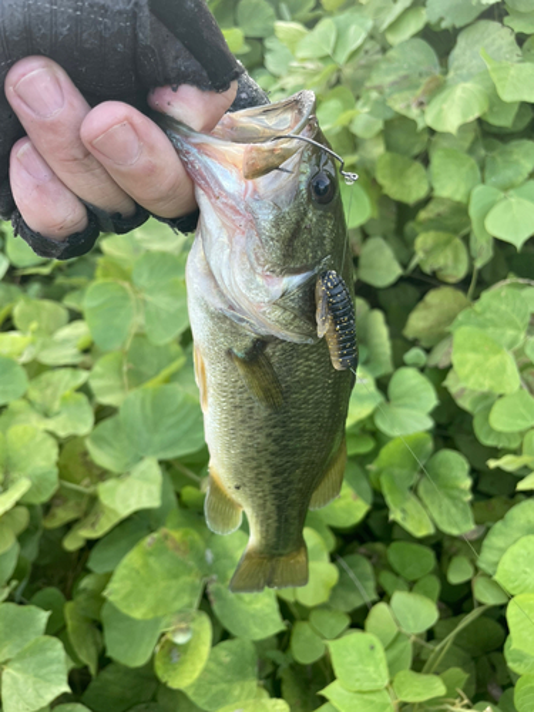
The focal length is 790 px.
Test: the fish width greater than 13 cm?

No.

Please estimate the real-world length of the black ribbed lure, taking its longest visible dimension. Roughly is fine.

5 cm.

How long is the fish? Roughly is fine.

24 cm.

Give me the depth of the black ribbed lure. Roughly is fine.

36 cm.

